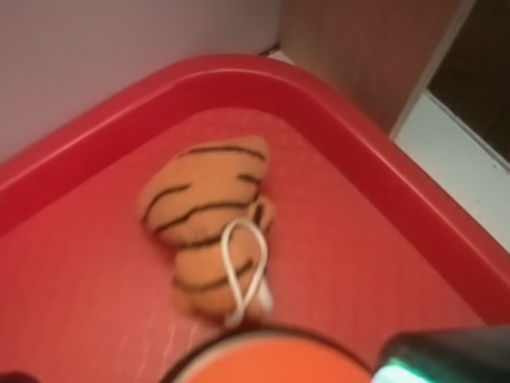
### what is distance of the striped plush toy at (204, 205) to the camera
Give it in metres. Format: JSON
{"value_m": 0.130}

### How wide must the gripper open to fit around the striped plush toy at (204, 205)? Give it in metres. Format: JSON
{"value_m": 0.035}

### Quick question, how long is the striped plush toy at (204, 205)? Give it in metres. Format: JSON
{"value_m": 0.054}

